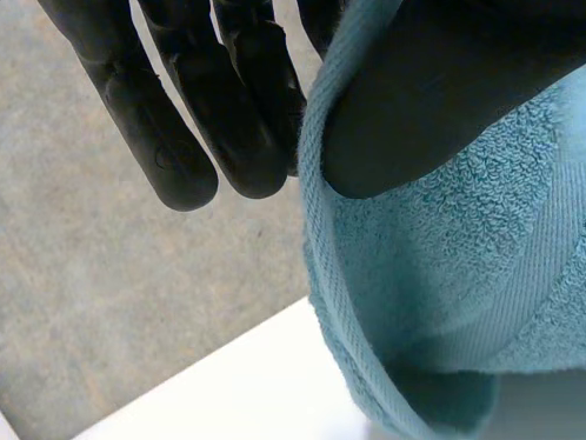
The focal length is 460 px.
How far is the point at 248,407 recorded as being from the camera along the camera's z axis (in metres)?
0.414

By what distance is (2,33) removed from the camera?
526 millimetres

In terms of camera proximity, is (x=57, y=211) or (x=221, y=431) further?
(x=57, y=211)

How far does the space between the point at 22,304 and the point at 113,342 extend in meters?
0.112

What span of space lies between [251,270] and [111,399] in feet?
0.752

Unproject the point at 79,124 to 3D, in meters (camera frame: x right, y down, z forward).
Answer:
(-0.251, -0.113, 0.546)

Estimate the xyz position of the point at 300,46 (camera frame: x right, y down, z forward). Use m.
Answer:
(0.010, -0.222, 0.582)

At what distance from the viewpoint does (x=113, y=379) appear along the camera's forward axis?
1.878ft

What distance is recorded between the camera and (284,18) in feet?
1.889

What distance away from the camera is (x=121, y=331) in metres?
0.571

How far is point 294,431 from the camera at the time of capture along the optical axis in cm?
34.4

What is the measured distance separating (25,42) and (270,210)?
13.52 inches

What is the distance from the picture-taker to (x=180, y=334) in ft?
1.909

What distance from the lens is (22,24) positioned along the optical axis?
529 mm

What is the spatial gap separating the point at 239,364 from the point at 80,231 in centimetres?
24.5

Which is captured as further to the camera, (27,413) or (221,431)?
(27,413)

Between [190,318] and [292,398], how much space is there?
9.16 inches

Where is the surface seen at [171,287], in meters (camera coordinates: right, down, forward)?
(-0.150, 0.083, 0.577)

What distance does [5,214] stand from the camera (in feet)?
1.774

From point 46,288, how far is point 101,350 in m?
0.098
